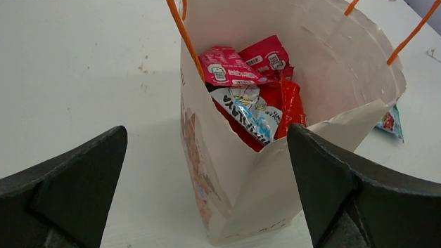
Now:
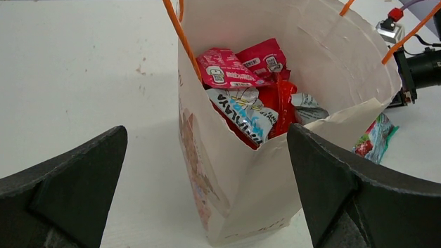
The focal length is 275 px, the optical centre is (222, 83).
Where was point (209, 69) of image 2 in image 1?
[210, 67]
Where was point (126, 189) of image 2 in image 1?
[128, 187]
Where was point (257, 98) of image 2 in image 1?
[259, 96]
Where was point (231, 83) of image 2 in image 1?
[233, 81]
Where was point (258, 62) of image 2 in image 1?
[260, 60]
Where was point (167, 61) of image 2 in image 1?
[169, 59]
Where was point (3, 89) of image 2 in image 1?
[5, 86]
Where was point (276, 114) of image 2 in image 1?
[281, 112]
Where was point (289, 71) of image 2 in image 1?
[292, 68]
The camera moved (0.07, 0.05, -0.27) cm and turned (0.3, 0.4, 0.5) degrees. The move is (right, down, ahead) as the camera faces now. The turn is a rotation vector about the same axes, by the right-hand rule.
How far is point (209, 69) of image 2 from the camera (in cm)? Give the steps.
In image 1: (210, 67)
Lens distortion: small
Without the rotation = (210, 67) rotated by (-0.3, -0.4, -0.5) degrees = (208, 69)
Disparity in x = 208 - 209 = -1 px, too small to triangulate
Depth: about 32.3 cm
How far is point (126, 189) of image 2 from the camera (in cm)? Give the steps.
In image 1: (128, 187)
Lens distortion: small
Without the rotation = (128, 187) rotated by (-0.3, -0.4, -0.5) degrees = (127, 190)
Disparity in x = 127 - 126 = 1 px, too small to triangulate
Depth: about 38.1 cm
